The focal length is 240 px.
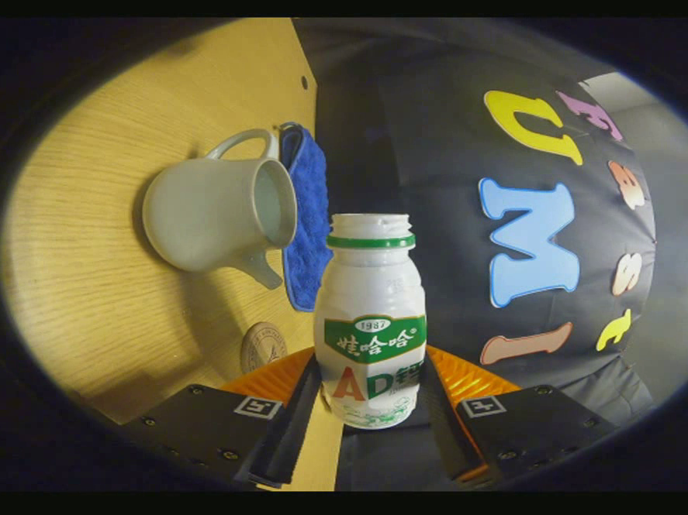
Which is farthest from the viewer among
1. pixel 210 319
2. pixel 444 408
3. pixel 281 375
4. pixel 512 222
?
pixel 512 222

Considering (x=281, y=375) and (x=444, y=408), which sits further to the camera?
(x=281, y=375)

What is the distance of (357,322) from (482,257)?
474 millimetres

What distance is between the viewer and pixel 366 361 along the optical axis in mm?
97

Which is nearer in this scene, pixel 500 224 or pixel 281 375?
pixel 281 375

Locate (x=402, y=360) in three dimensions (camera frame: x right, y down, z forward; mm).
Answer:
(28, 57, 101)

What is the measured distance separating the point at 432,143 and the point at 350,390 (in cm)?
54.3

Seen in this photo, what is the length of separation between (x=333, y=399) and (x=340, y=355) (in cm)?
4.8

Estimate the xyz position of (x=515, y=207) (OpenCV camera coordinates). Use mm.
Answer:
(399, -145, 423)

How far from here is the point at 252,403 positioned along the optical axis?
65 millimetres

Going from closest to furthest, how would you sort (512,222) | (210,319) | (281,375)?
(281,375)
(210,319)
(512,222)

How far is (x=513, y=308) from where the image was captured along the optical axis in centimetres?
46.4

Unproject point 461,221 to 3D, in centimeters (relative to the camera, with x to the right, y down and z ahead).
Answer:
(25.1, -9.1, 45.3)

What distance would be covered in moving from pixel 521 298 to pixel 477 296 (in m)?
0.14

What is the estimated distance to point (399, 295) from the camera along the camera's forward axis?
3.83 inches

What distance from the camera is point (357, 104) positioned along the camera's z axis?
1.527 ft

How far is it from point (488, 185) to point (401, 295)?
49.1cm

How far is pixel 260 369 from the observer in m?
0.10

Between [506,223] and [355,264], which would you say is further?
[506,223]

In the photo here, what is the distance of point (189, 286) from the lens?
0.13 meters

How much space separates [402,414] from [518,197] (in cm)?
56.1

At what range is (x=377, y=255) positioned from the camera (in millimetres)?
96

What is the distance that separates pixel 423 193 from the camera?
0.46 metres
